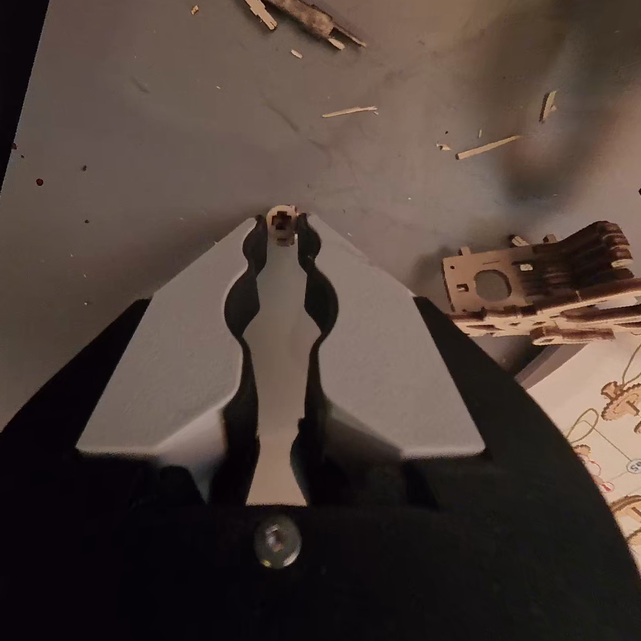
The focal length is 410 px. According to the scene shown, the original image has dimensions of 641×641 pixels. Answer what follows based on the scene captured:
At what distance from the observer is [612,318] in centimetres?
14.4

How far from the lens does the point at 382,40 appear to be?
0.144 meters

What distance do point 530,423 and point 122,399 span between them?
0.069 meters

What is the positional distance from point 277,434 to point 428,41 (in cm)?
17.3

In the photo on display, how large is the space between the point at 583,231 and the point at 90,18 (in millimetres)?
192

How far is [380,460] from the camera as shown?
71mm

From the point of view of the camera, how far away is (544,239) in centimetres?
17.3

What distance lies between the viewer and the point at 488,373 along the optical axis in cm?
8.2

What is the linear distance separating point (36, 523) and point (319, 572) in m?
0.038

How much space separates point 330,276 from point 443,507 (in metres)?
0.055

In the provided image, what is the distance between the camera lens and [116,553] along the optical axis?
0.051 m

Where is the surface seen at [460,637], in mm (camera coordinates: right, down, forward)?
(14, 32, 49)

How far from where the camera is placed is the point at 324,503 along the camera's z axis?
183 mm

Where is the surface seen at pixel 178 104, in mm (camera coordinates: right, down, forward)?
(-56, -84, 142)

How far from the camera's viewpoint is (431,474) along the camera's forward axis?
0.067m

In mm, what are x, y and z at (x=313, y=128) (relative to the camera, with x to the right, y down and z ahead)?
(-3, -77, 151)

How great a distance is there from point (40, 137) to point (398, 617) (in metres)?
0.179

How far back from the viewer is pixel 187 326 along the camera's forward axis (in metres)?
0.085
